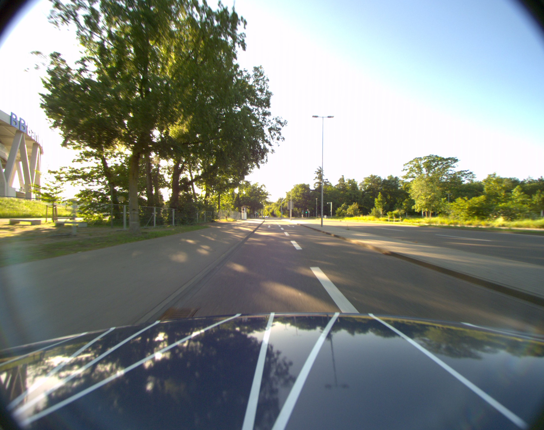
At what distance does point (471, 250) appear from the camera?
24.8ft

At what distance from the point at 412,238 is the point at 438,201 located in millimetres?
19825

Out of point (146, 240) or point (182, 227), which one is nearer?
point (146, 240)

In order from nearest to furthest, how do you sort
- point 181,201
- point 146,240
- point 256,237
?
point 146,240
point 256,237
point 181,201

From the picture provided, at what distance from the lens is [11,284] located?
13.7 ft

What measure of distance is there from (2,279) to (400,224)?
2666 cm

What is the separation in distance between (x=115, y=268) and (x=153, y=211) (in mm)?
17574

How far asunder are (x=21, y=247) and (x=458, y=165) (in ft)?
315

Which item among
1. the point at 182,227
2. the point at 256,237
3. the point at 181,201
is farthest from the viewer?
the point at 181,201

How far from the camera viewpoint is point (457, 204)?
73.2ft

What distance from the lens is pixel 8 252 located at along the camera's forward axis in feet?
20.9

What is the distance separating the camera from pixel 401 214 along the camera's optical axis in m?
37.0

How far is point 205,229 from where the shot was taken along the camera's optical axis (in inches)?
763

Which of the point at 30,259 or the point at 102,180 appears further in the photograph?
the point at 102,180

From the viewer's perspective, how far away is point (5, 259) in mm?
5758

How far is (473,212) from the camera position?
2107 centimetres

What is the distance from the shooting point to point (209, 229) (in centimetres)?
1937

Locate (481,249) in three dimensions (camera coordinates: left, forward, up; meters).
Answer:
(-8.35, 7.67, -1.29)

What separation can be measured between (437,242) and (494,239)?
126 inches

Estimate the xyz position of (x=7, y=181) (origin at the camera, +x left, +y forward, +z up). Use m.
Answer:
(57.18, 41.07, 7.74)

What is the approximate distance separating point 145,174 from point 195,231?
10533 mm

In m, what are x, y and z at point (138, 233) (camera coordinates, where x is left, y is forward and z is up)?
(7.81, 11.07, -0.93)

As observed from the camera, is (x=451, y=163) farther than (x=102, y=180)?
Yes
